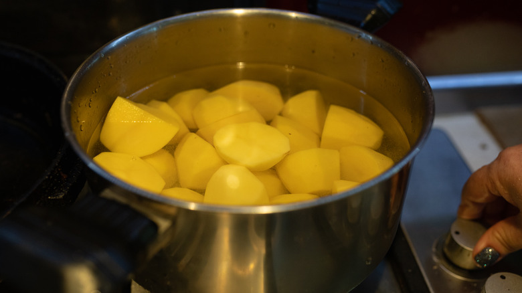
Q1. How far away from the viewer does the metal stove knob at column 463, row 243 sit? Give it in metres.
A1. It's roughly 0.460 m from the lens.

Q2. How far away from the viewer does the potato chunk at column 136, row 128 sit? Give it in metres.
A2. It's roughly 0.445 m from the lens.

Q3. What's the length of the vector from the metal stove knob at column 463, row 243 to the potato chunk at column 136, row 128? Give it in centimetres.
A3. ~23.3 cm

